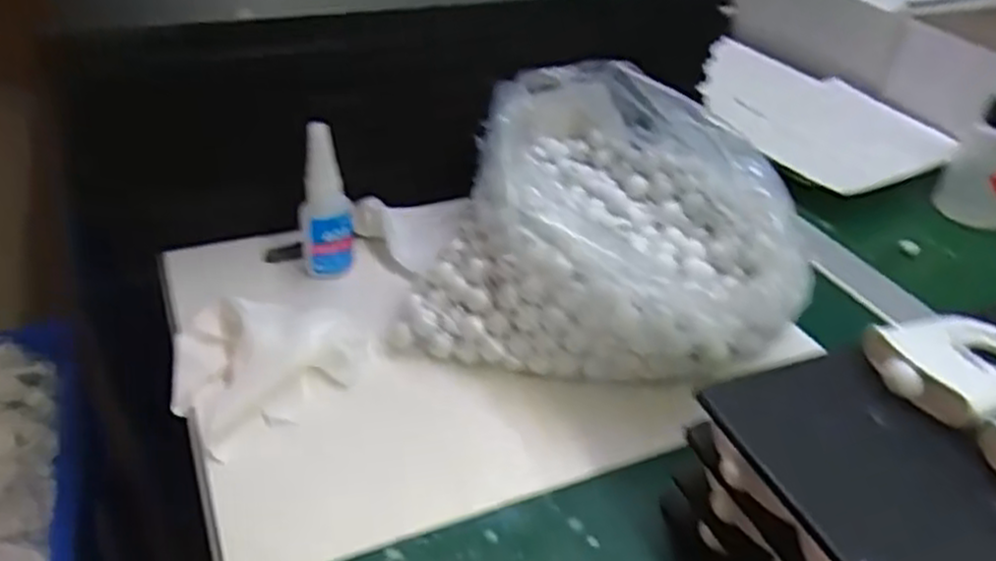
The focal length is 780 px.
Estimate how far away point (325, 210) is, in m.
0.498
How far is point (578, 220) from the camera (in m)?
0.452
